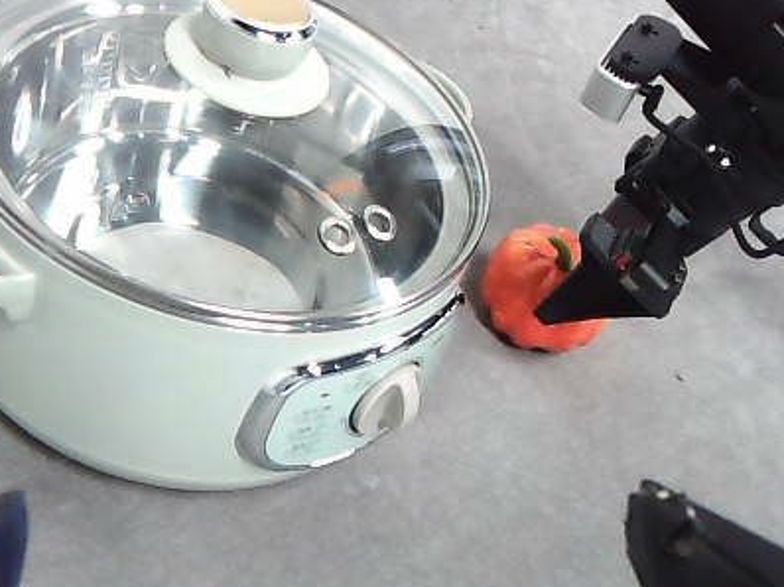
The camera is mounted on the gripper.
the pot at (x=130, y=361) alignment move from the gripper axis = Left 76 millimetres; down 57 millimetres.
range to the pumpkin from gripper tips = 416 millimetres.
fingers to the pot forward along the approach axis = 201 millimetres.
